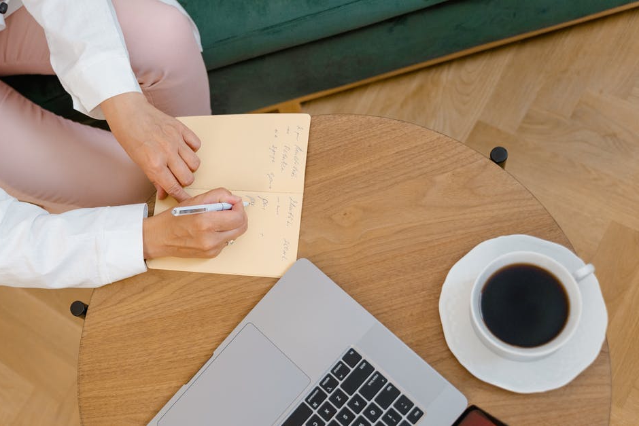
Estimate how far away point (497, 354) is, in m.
0.652
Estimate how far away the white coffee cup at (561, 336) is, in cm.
59.7
